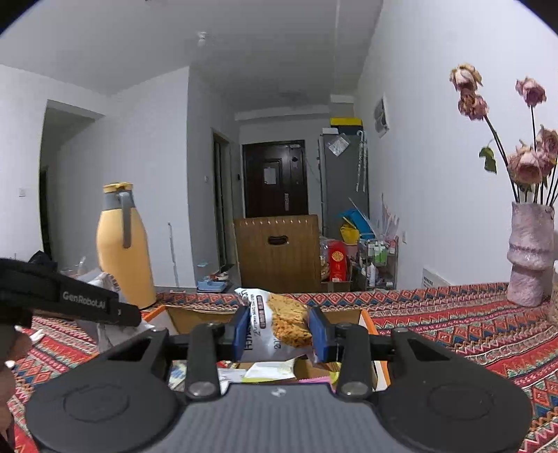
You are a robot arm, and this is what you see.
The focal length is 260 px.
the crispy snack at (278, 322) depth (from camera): 0.13 m
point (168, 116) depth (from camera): 2.50 m
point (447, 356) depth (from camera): 0.06 m
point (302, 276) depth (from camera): 1.17 m
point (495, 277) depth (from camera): 0.68 m
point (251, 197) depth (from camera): 4.81 m
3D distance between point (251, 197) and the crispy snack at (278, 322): 4.83 m
